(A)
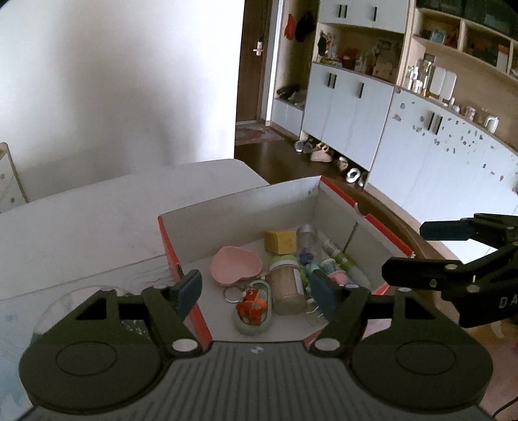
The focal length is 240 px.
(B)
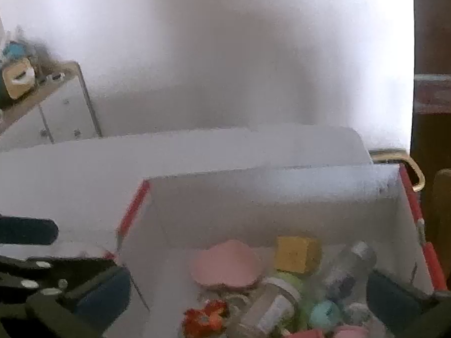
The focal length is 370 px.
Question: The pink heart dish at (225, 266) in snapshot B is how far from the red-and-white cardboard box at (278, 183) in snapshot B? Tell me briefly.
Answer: Just about 0.100 meters.

